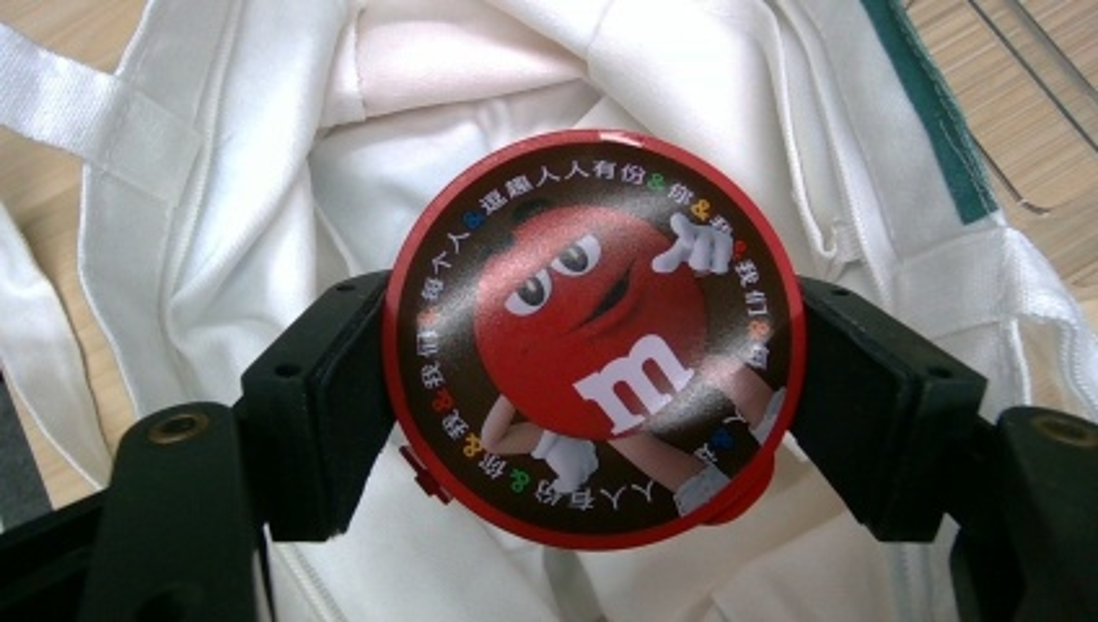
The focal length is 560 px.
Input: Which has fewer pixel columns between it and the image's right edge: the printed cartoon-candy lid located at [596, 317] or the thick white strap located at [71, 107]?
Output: The printed cartoon-candy lid
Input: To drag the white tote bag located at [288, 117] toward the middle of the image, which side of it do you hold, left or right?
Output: Right
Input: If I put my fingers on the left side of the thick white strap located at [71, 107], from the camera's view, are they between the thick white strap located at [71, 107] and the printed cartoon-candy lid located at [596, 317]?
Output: No
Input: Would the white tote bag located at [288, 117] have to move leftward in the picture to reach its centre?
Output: No
